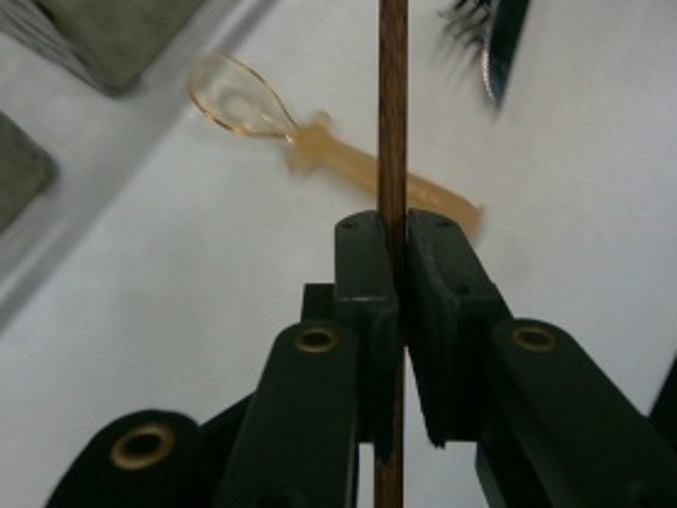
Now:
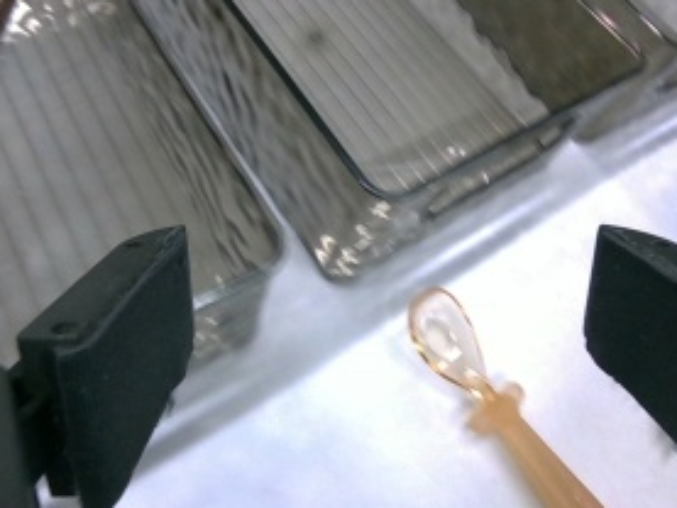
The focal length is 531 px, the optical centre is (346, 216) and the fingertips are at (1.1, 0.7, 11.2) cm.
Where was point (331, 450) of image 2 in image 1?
[169, 241]
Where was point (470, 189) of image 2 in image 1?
out of view
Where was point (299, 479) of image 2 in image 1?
[147, 276]
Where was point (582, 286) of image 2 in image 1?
out of view
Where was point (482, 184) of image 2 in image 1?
out of view
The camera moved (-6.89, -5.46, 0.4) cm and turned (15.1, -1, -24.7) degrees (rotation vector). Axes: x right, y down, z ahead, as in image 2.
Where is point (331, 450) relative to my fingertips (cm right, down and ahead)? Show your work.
In image 1: (169, 241)
Lens distortion: small
Without the rotation = (169, 241) rotated by (-15.1, 1, 24.7) degrees = (150, 303)
Parallax in x = 150 - 331 = -181 px
Pixels from centre = 150 - 346 = -196 px
Depth = (focal length * move right - pixels from centre * move ahead) / parallax = (531 * (-6.89) - (-196) * 0.4) / (-181) = (-3658.59 - (-78.4)) / (-181) = -3580.19 / (-181) = 19.8 cm
Right of the camera = (x - centre x) * depth / focal length = (331 - 346) * 19.8 / 531 = -0.6 cm
Down from the camera = (y - centre y) * depth / focal length = (450 - 216) * 19.8 / 531 = 8.7 cm
Offset = (right, down, depth) - fingertips = (-0.6, 8.7, 19.8) - (1.1, 0.7, 11.2) = (-1.7, 8.0, 8.6) cm
Between the fingers? no
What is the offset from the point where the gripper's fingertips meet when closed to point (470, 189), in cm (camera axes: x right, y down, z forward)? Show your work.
In image 1: out of view, so can't triangulate
Depth ≈ 22.6 cm
Right of the camera = (x - centre x) * depth / focal length = (470 - 346) * 22.6 / 531 = 5.3 cm
Down from the camera = (y - centre y) * depth / focal length = (189 - 216) * 22.6 / 531 = -1.1 cm
Offset = (right, down, depth) - fingertips = (5.3, -1.1, 22.6) - (1.1, 0.7, 11.2) = (4.2, -1.8, 11.4) cm
Between the fingers? no
